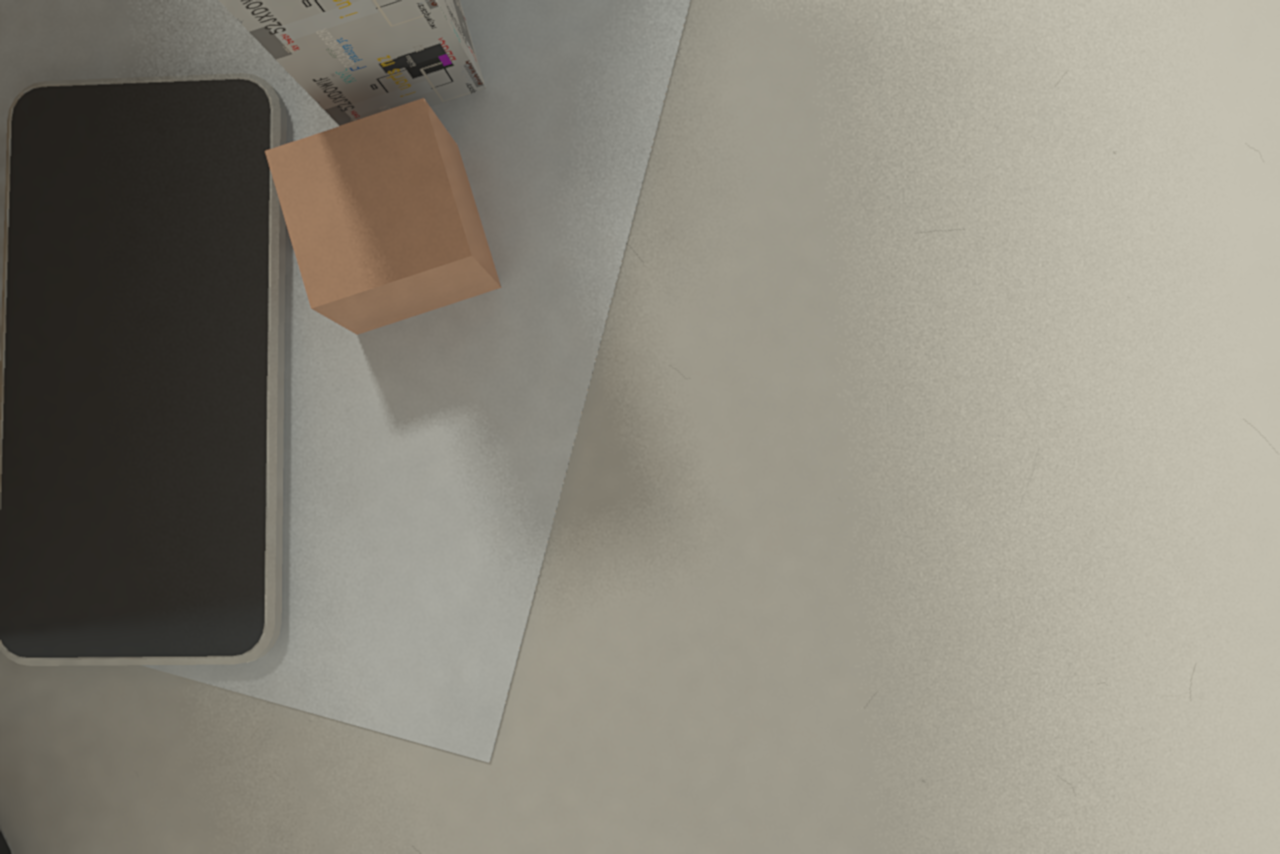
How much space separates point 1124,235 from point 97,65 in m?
0.263

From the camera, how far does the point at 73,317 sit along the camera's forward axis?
0.369 m

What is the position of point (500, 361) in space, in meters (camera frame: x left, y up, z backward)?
(0.035, 0.016, -0.367)

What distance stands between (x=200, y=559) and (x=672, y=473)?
117 millimetres

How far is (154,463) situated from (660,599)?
128 mm

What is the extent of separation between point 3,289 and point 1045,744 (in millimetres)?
279

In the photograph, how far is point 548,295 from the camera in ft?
1.207

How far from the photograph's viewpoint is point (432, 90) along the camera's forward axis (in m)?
0.364

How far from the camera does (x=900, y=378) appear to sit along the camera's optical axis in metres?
0.360

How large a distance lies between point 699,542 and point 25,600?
0.166m

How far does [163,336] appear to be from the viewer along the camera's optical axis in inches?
14.43

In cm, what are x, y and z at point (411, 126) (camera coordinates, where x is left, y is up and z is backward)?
(5.2, 6.8, -33.5)

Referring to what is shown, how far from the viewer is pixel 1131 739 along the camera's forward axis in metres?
0.348

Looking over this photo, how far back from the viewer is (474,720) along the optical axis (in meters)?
0.360

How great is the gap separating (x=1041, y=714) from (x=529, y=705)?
0.400ft

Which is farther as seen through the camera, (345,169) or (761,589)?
(761,589)

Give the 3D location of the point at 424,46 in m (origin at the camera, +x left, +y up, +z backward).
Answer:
(0.049, 0.086, -0.337)

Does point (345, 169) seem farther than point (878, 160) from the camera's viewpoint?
No

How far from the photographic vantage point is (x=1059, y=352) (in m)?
0.358

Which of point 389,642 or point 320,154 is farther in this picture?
point 389,642

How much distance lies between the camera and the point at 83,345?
1.207 ft
